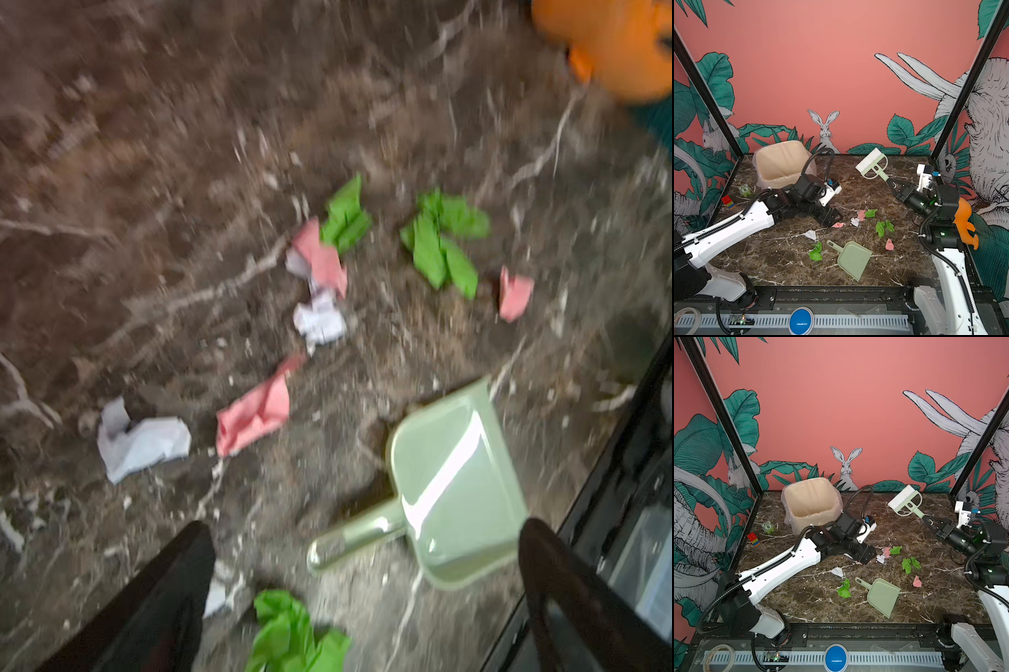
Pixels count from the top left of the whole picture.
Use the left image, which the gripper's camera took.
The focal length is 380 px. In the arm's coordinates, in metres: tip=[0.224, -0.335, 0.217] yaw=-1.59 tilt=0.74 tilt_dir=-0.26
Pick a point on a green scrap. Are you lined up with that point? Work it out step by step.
Green scrap: at (290, 634)
Spot straight below the gripper: (302, 465)
Error right in the picture ≈ -0.006 m
Error up in the picture ≈ -0.096 m
Picture right, in the arm's axes = (cos(yaw), sin(yaw)) = (cos(-1.59), sin(-1.59)) = (-0.019, -1.000)
Picture up, in the arm's axes = (-sin(yaw), cos(yaw)) = (1.000, -0.019)
Move = error right × picture right + error up × picture up = -0.006 × (-0.019, -1.000) + (-0.096) × (1.000, -0.019) = (-0.096, 0.008) m
Target = tip + move = (0.224, -0.335) + (-0.096, 0.008) = (0.128, -0.327) m
Length of the move = √((-0.096)² + 0.008²) = 0.096 m
Lined up (within 0.02 m)? 0.096 ≥ 0.02, so no
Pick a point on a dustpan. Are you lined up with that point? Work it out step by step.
Dustpan: at (452, 483)
Spot straight below the gripper: (302, 465)
Error right in the picture ≈ 0.124 m
Error up in the picture ≈ -0.017 m
Picture right, in the arm's axes = (cos(yaw), sin(yaw)) = (cos(-1.59), sin(-1.59)) = (-0.019, -1.000)
Picture up, in the arm's axes = (-sin(yaw), cos(yaw)) = (1.000, -0.019)
Move = error right × picture right + error up × picture up = 0.124 × (-0.019, -1.000) + (-0.017) × (1.000, -0.019) = (-0.019, -0.124) m
Target = tip + move = (0.224, -0.335) + (-0.019, -0.124) = (0.205, -0.459) m
Length of the move = √((-0.019)² + (-0.124)²) = 0.125 m
Lined up (within 0.02 m)? 0.125 ≥ 0.02, so no
